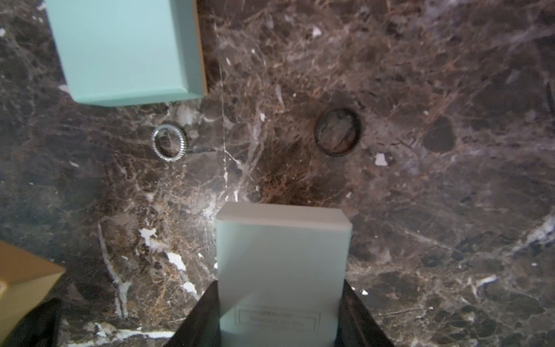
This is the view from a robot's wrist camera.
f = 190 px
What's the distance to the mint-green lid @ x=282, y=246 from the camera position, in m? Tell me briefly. The distance between the lens and the mint-green lid @ x=282, y=246 is 0.073 metres.
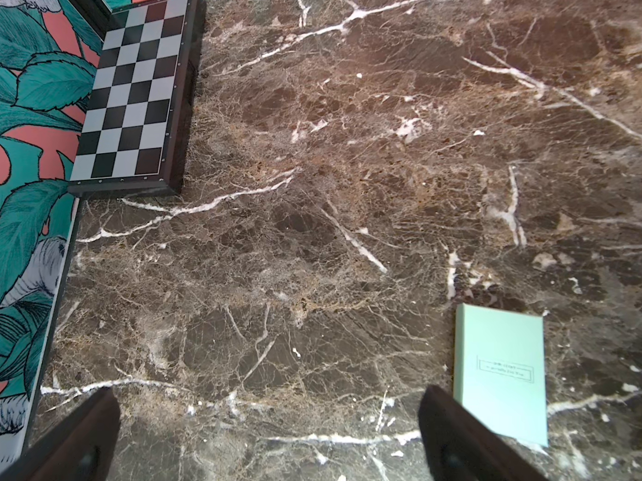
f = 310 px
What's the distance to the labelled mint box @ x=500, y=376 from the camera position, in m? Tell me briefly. The distance between the lens and the labelled mint box @ x=500, y=376 is 0.251 metres.
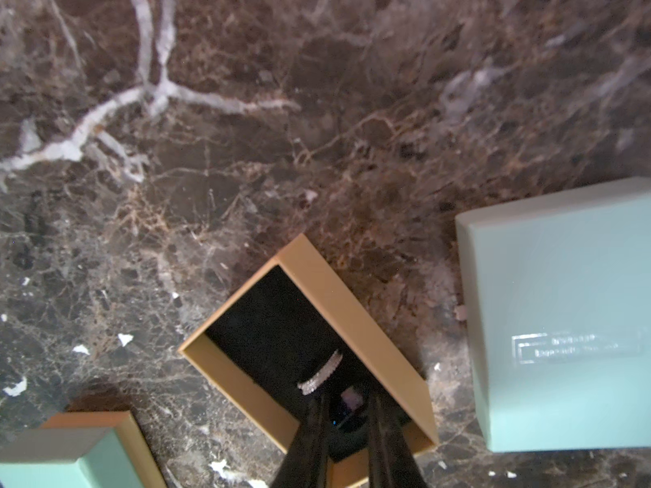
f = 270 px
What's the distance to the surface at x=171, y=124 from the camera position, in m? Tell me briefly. The distance between the lens and the surface at x=171, y=124 is 0.100 metres.
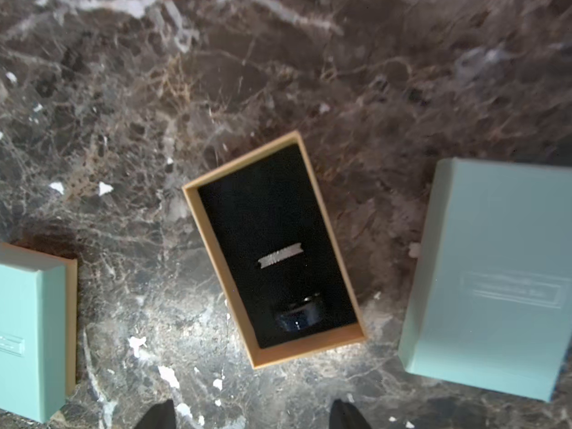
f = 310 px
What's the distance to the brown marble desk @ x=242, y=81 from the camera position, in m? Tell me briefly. The distance between the lens and the brown marble desk @ x=242, y=81 is 0.137 metres.
